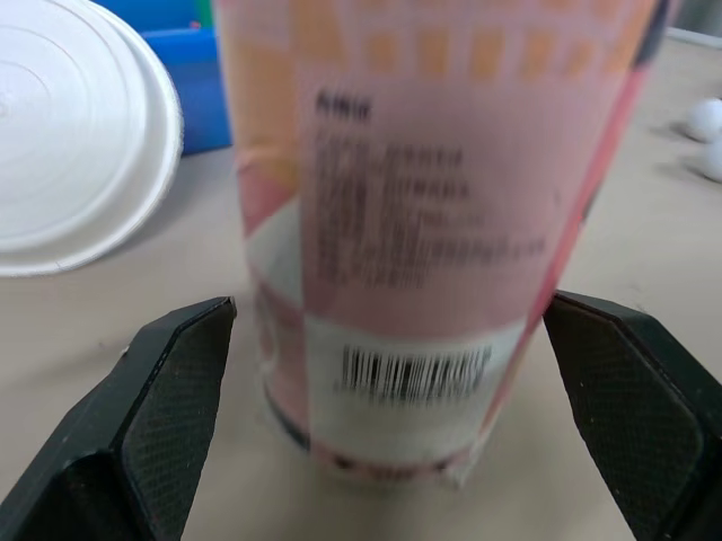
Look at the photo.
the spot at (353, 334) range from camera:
6.6 cm
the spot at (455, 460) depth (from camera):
9.2 cm
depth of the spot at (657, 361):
6.4 cm
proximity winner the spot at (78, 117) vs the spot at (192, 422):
the spot at (192, 422)
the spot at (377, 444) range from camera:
8.3 cm
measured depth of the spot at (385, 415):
7.7 cm
